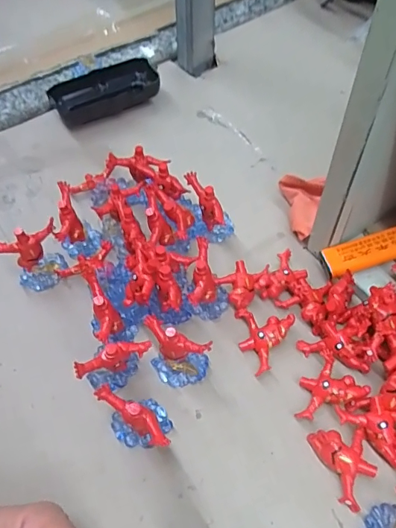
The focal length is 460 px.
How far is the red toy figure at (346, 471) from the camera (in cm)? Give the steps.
Opposite edges: (317, 431), (359, 511)
Real size ~ 5.6 cm
Size in the image = sqrt((359 - 317)**2 + (511 - 431)**2) = 90 px
Distance = focal length * real size / size in the image = 460 * 5.6 / 90 = 28.6 cm
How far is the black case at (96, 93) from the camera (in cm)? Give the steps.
Opposite edges: (57, 111), (158, 74)
Real size ~ 11.1 cm
Size in the image = sqrt((158 - 57)**2 + (111 - 74)**2) = 108 px
Distance = focal length * real size / size in the image = 460 * 11.1 / 108 = 47.3 cm
